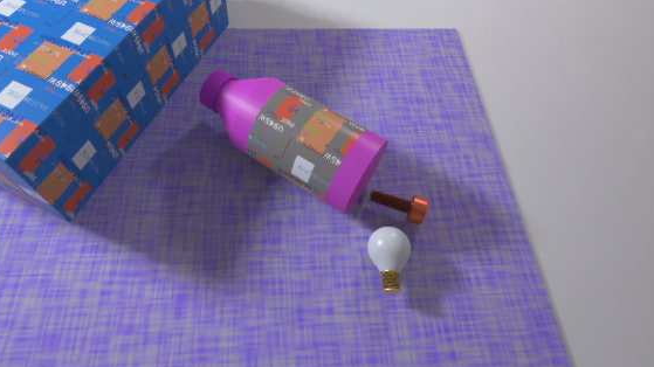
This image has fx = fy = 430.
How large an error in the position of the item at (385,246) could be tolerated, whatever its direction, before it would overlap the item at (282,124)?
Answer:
2cm
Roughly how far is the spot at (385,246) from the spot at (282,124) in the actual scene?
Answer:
10cm
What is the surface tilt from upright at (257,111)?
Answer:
63 degrees
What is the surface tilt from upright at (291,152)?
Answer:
39 degrees
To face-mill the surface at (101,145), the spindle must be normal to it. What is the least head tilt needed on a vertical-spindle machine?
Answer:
90 degrees
